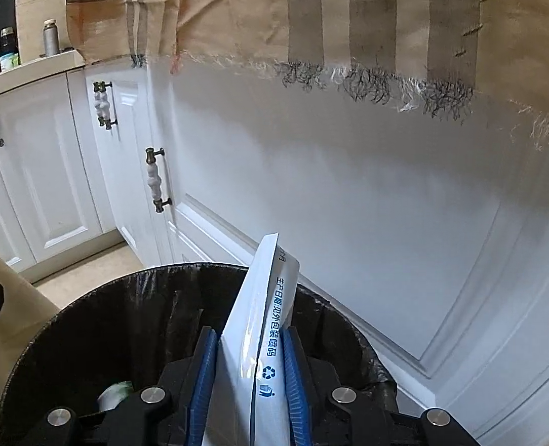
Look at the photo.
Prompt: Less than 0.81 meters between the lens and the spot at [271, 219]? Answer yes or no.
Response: Yes.

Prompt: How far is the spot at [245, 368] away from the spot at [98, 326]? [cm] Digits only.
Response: 20.6

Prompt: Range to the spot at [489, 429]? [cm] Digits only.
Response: 17.9

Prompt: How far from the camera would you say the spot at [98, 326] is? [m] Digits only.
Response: 0.240

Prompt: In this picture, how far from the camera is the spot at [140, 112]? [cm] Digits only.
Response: 51.1

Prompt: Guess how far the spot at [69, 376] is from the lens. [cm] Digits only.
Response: 21.1

